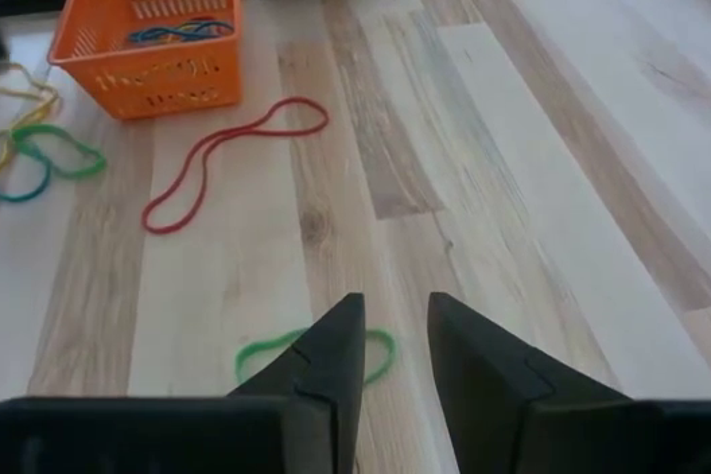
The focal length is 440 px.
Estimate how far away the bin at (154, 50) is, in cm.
25.1
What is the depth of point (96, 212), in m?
0.258
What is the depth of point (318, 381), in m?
0.063
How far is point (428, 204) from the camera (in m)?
0.256
